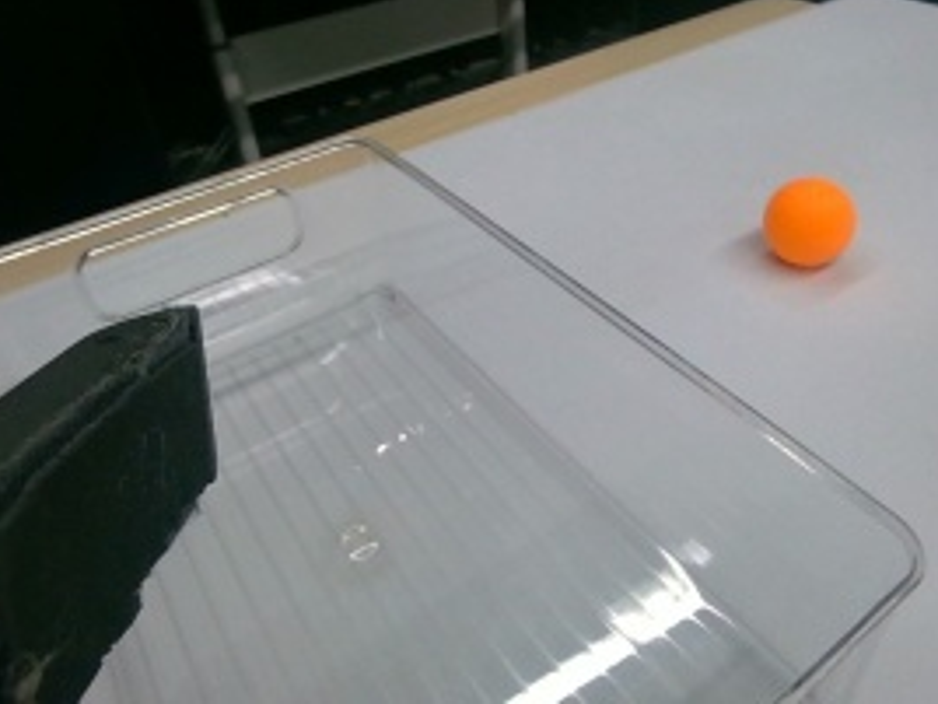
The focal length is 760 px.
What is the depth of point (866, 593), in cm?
17.6
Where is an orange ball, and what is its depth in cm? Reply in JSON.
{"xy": [810, 208], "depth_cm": 33.7}
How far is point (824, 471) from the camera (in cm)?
16.6
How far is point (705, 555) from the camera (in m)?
0.238
